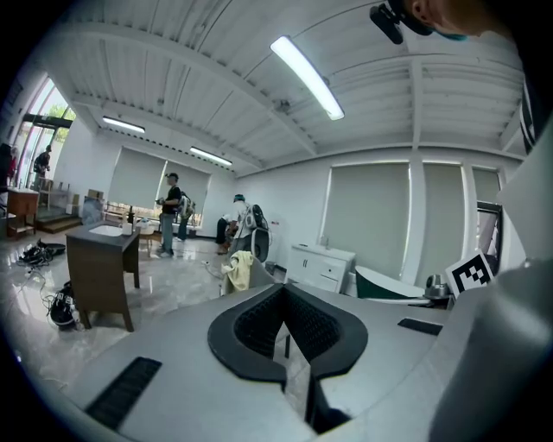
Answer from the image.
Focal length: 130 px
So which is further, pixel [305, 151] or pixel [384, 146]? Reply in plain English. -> Of pixel [305, 151] and pixel [384, 146], the more remote from the camera is pixel [305, 151].
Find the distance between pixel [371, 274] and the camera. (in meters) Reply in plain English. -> The depth at pixel [371, 274] is 1.47 metres.
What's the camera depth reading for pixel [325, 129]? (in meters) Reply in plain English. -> The range from the camera to pixel [325, 129] is 1.99 metres.
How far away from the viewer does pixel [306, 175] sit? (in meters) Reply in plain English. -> The distance between the lens and pixel [306, 175] is 2.94 metres.
